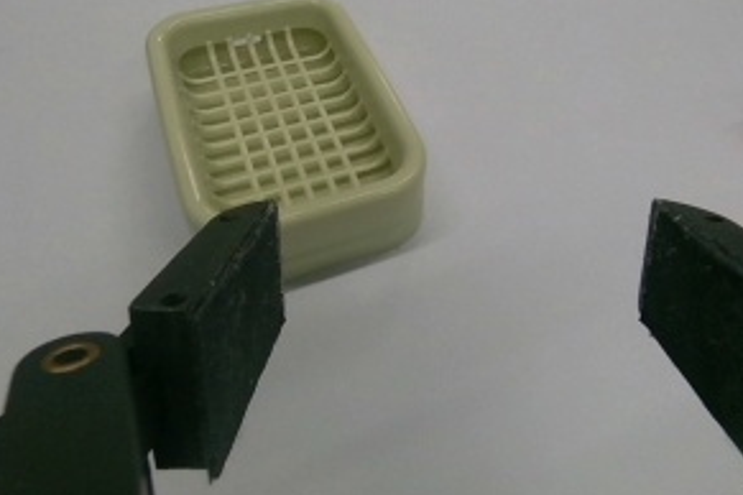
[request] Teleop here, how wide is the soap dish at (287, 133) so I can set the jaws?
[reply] Roughly 83 millimeters.
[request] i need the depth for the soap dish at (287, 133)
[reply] Roughly 219 millimeters.
